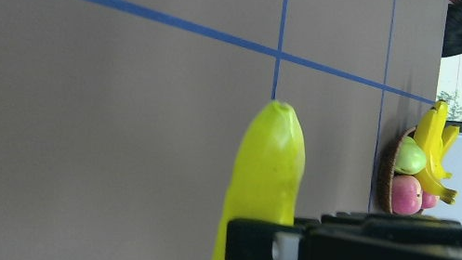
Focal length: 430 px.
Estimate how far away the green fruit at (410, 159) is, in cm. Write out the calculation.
Physical span ≈ 7.8 cm
Opposite edges: (410, 137), (410, 174)
Span in the image = 174 - 137 = 37 px
Depth = focal length · physical span / span in the image = 430 · 7.8 / 37 = 90.6 cm
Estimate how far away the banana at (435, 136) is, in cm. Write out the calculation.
Physical span ≈ 20.5 cm
Opposite edges: (434, 194), (437, 101)
Span in the image = √((437 - 434)² + (194 - 101)²) = 93 px
Depth = focal length · physical span / span in the image = 430 · 20.5 / 93 = 94.8 cm
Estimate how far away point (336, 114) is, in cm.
75.0
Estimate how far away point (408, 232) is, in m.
0.183
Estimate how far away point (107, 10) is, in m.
0.381
